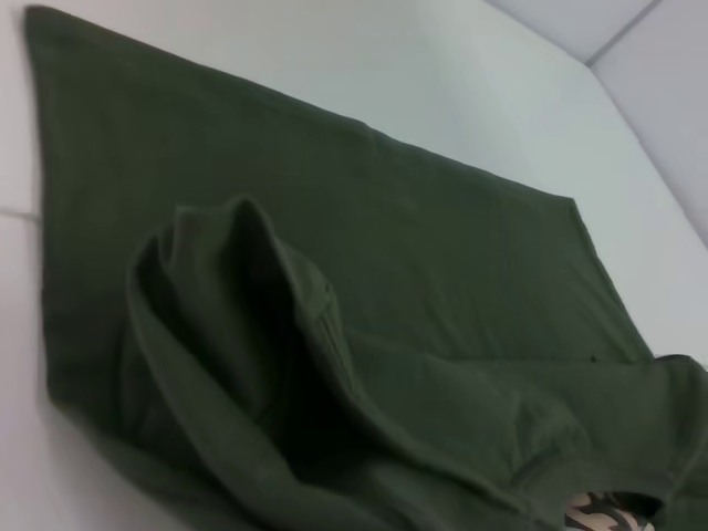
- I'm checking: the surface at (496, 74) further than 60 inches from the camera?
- No.
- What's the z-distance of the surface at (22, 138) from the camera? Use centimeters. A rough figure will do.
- 32 centimeters.
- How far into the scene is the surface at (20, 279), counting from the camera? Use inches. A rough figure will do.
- 11 inches.
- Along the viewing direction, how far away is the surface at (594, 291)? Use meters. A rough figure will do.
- 0.60 meters.
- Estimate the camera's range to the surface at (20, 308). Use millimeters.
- 268 millimeters.
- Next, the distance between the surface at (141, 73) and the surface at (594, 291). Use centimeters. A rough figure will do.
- 42 centimeters.
